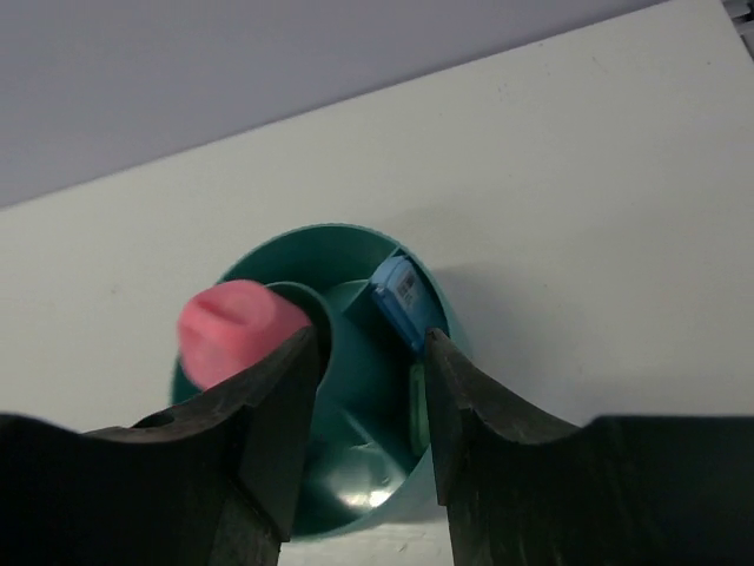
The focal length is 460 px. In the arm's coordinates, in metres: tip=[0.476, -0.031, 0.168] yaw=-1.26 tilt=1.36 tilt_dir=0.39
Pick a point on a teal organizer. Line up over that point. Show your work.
Teal organizer: pixel (324, 232)
Spot straight below the gripper: (464, 421)
Error right in the image ~ -0.050 m
Error up in the image ~ 0.083 m
Image right, in the arm's axes = (cos(yaw), sin(yaw)) = (cos(-1.26), sin(-1.26)) = (0.306, -0.952)
Image up, in the arm's axes = (-sin(yaw), cos(yaw)) = (0.952, 0.306)
Move = error right * image right + error up * image up = -0.050 * (0.306, -0.952) + 0.083 * (0.952, 0.306) = (0.064, 0.073) m
Goal = tip + move = (0.476, -0.031) + (0.064, 0.073) = (0.540, 0.042) m
Distance to move = sqrt(0.064**2 + 0.073**2) = 0.097 m
Lined up already (within 0.02 m)? 0.097 >= 0.02, so no
